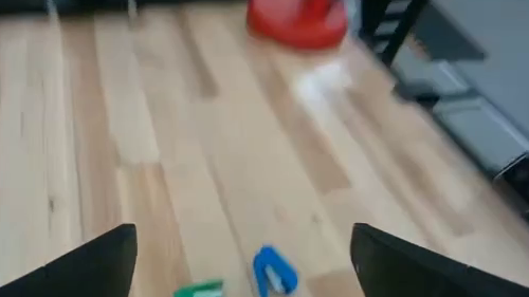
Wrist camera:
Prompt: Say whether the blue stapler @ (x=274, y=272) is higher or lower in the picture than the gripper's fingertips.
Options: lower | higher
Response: lower

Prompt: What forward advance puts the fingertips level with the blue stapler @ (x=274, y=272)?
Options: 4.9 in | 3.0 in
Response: 4.9 in

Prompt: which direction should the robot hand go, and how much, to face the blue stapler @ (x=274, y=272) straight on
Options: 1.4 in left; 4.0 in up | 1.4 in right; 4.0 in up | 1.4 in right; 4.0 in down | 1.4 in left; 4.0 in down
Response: 1.4 in right; 4.0 in down

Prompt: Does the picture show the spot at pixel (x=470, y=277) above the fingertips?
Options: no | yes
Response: no

